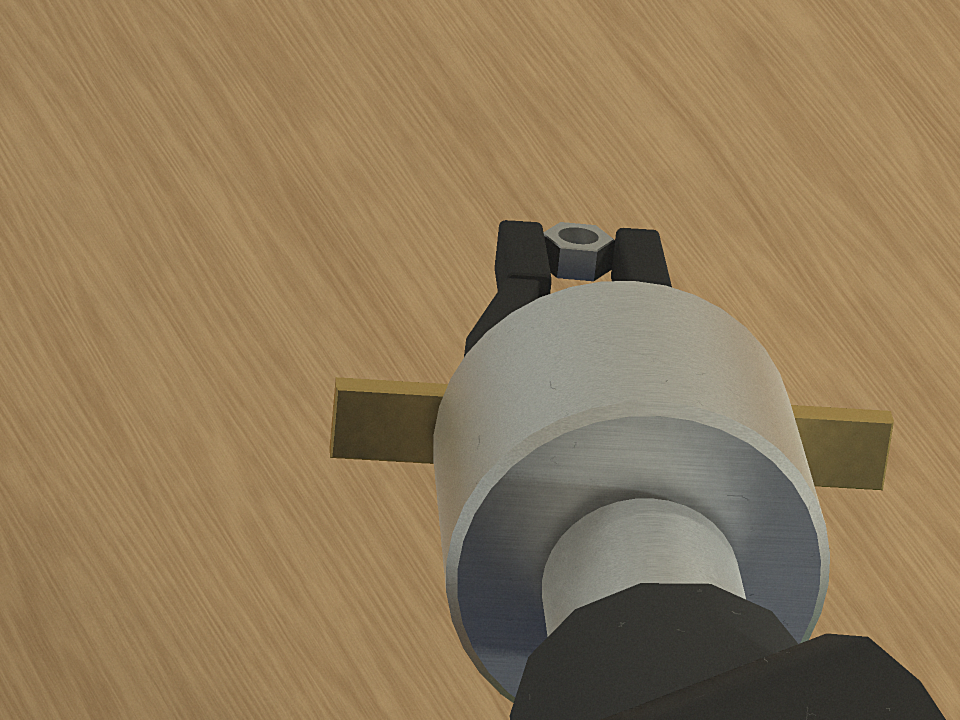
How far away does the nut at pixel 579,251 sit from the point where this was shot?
Around 0.93m.
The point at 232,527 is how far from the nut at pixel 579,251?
About 1.51m apart.
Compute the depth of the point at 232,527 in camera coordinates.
The depth is 2.42m.
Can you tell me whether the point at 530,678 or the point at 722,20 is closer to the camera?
The point at 530,678 sits closer.
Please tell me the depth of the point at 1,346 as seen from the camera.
The camera is 2.50m from the point at 1,346.
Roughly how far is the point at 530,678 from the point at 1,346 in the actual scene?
It comes to 1.81m.
